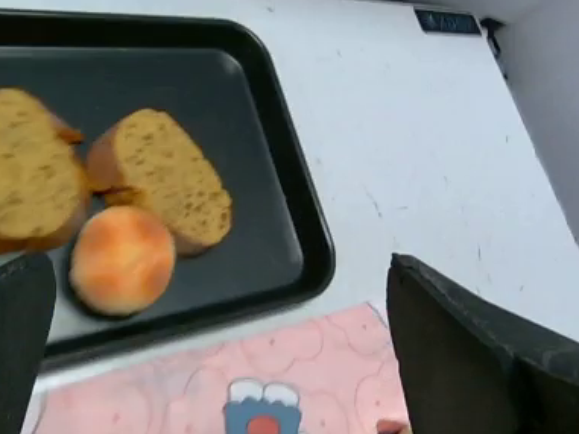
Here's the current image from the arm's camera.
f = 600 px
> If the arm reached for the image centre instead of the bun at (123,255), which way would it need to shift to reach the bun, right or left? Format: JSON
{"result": "left"}
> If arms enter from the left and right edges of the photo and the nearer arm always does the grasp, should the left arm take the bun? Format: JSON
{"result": "yes"}
